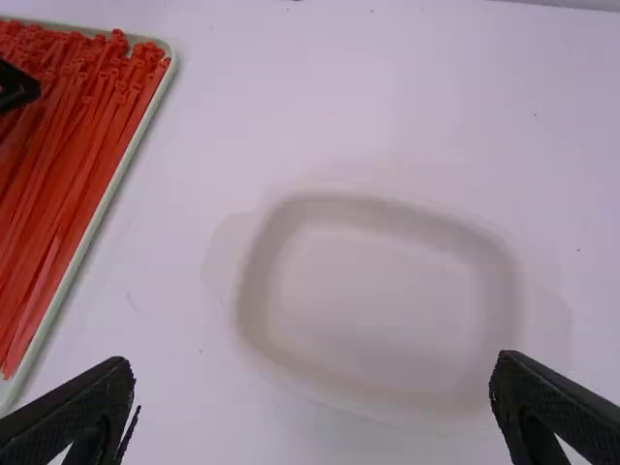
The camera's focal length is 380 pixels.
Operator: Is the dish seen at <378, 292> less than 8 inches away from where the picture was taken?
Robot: Nope
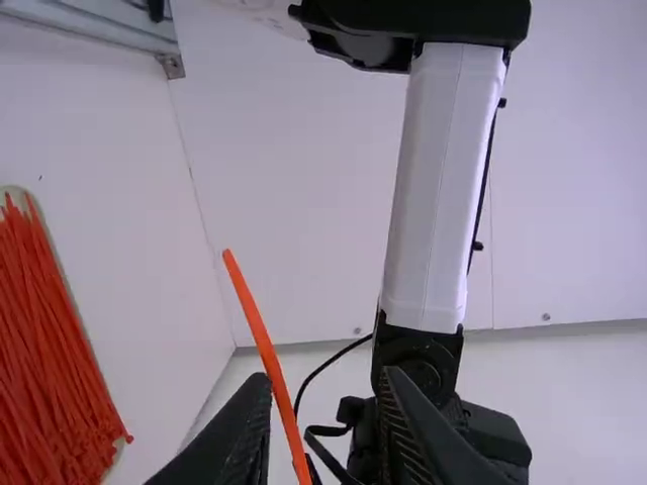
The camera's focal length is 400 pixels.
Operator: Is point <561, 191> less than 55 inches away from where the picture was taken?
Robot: Yep
